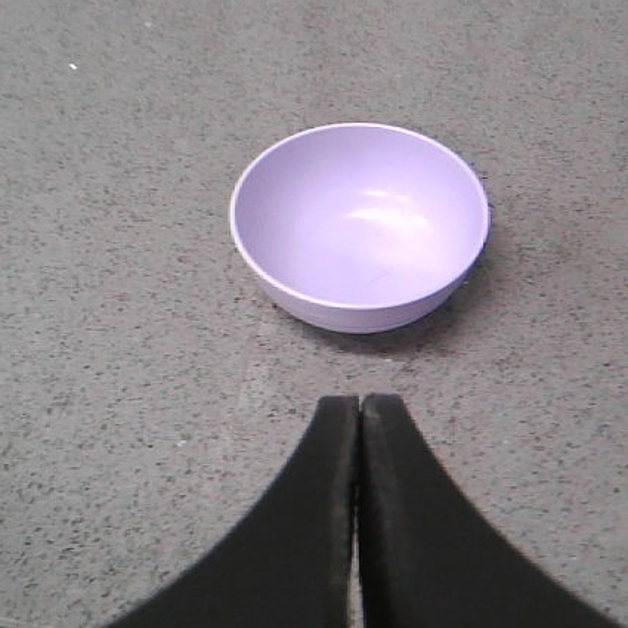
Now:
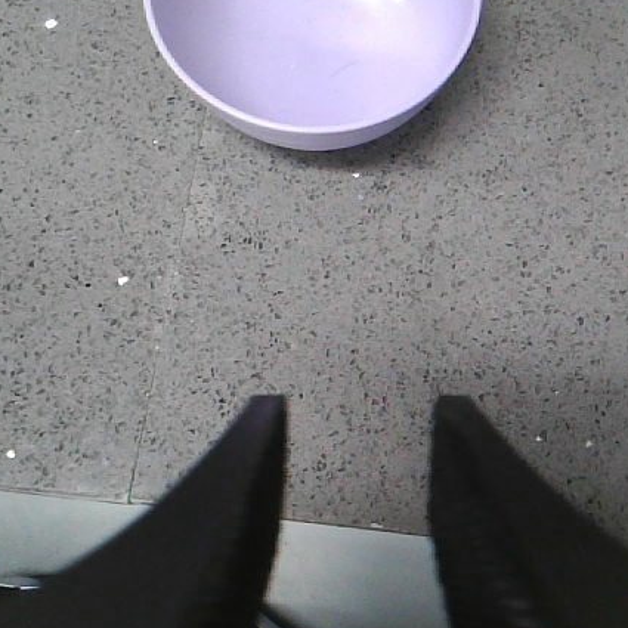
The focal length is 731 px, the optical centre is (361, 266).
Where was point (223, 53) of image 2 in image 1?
[282, 262]
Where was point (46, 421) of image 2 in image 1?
[97, 568]
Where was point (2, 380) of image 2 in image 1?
[63, 528]
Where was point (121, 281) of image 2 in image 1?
[180, 443]
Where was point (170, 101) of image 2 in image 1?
[236, 300]
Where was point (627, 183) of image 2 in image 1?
[623, 374]
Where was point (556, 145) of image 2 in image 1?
[559, 341]
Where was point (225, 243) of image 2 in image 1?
[272, 413]
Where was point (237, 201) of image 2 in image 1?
[285, 379]
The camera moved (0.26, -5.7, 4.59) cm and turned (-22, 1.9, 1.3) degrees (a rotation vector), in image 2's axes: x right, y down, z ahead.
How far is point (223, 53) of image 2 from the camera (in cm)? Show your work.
In image 1: (282, 262)
Lens distortion: small
Without the rotation = (282, 262) rotated by (22, -1.9, -1.3) degrees = (246, -32)
Shift in y = -32 − 53 = -85 px
Pixels from centre = -32 − 266 = -298 px
Depth = (focal length × move down − pixels from centre × move ahead) / shift = (731 × (-5.7) − (-298) × 4.59) / (-85) = (-4166.7 − (-1367.82)) / (-85) = -2798.88 / (-85) = 32.9 cm
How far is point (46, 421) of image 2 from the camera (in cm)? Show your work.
In image 1: (97, 568)
Lens distortion: small
Without the rotation = (97, 568) rotated by (22, -1.9, -1.3) degrees = (94, 279)
Shift in y = 279 − 421 = -142 px
Pixels from centre = 279 − 266 = 13 px
Depth = (focal length × move down − pixels from centre × move ahead) / shift = (731 × (-5.7) − 13 × 4.59) / (-142) = (-4166.7 − 59.67) / (-142) = -4226.37 / (-142) = 29.8 cm
